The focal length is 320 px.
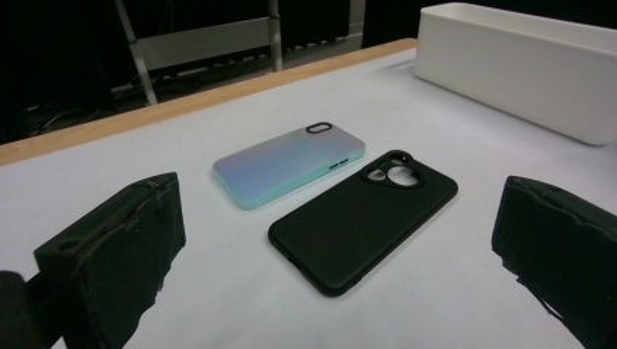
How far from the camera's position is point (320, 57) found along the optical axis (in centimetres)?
240.6

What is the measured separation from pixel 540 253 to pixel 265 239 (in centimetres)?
19.8

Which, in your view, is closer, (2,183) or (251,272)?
(251,272)

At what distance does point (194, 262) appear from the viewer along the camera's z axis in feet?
0.757

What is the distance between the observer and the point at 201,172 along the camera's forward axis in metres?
0.313

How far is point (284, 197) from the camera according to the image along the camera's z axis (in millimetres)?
286

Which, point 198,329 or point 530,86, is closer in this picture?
point 198,329

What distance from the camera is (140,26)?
161.5 cm

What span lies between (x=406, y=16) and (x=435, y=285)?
4.579 feet

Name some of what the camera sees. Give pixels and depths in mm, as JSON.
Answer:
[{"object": "iridescent blue-pink phone case", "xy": [290, 166], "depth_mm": 305}, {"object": "black phone case", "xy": [363, 220], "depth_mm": 250}]

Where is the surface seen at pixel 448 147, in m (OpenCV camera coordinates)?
(0.154, -0.030, 0.346)

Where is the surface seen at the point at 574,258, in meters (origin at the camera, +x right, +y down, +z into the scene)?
(0.057, 0.018, 0.067)

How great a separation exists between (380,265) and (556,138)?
286 millimetres

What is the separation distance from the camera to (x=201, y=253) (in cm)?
23.7

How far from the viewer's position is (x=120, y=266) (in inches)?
2.48

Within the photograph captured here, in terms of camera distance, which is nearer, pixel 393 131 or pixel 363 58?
pixel 393 131

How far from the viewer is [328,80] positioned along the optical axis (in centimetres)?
48.9

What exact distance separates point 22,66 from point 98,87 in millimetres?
390
